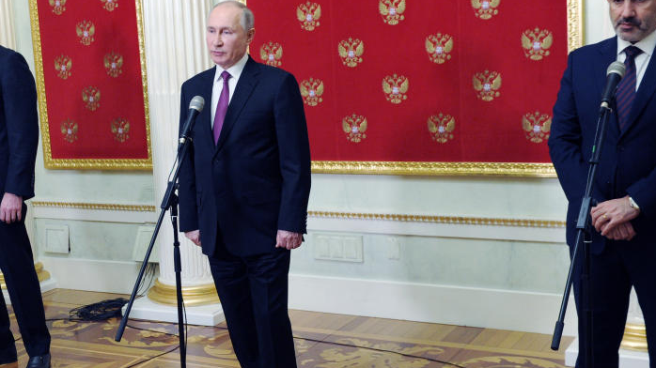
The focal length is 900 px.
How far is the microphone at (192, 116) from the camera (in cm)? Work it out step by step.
Edges: (199, 95), (185, 142)
Physical span parallel to the image plane ≈ 14.8 cm
Span in the image = sqrt((199 - 185)^2 + (142 - 95)^2) = 49 px
Depth = focal length * physical span / span in the image = 900 * 14.8 / 49 = 271.8 cm
